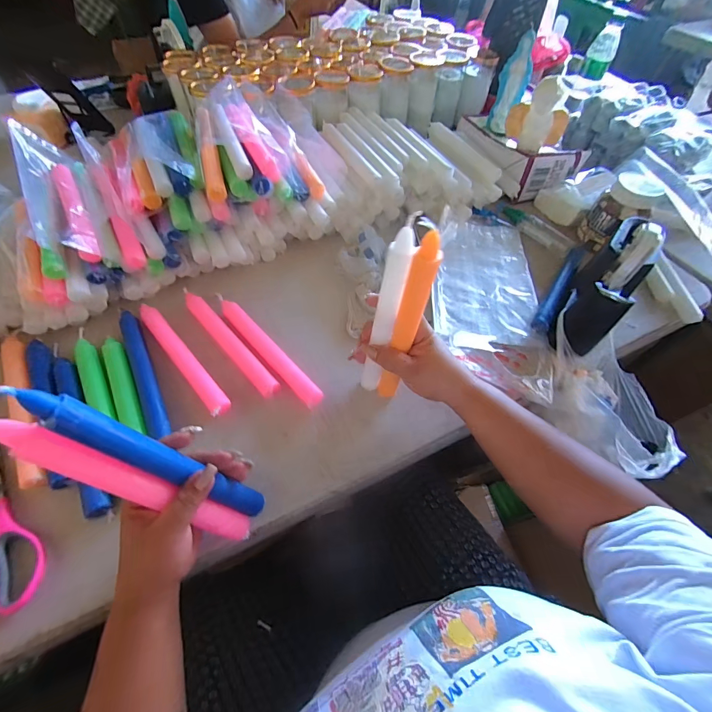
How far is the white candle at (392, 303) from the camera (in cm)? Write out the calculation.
Endpoints: (412, 215), (362, 387)
Real size ≈ 18.2 cm
Size in the image = √((412 - 362)² + (387 - 215)²) = 179 px
Focal length ≈ 340 px
Depth = focal length · real size / size in the image = 340 · 18.2 / 179 = 34.6 cm
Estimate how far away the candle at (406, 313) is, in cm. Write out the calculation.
Endpoints: (435, 230), (383, 397)
Real size ≈ 17.4 cm
Size in the image = √((435 - 383)² + (397 - 230)²) = 175 px
Depth = focal length · real size / size in the image = 340 · 17.4 / 175 = 33.8 cm
